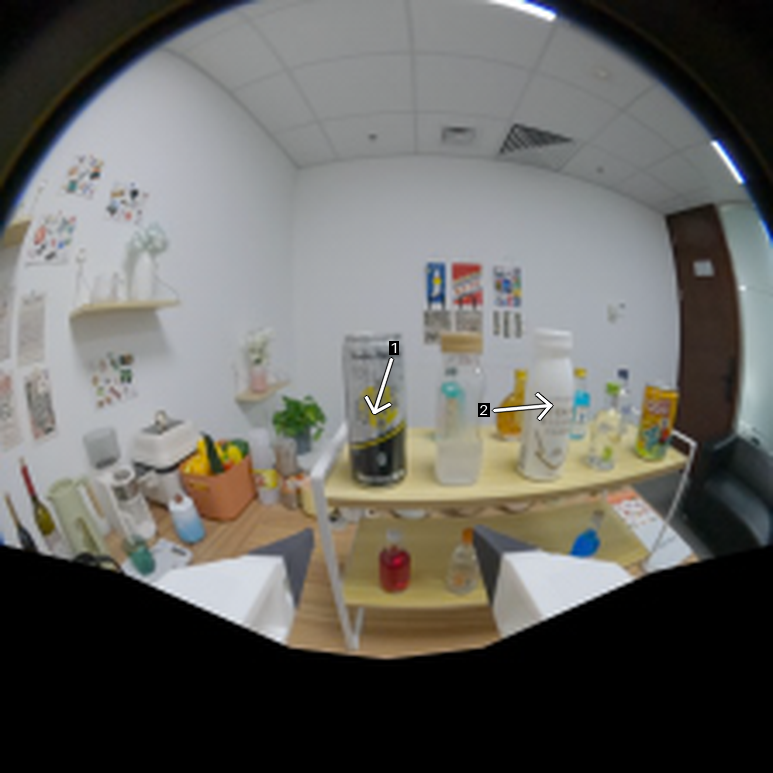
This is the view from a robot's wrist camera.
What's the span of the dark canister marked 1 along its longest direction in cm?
13.5

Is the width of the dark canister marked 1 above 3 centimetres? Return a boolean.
True

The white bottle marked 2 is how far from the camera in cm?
24.9

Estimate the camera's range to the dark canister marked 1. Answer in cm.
25.8

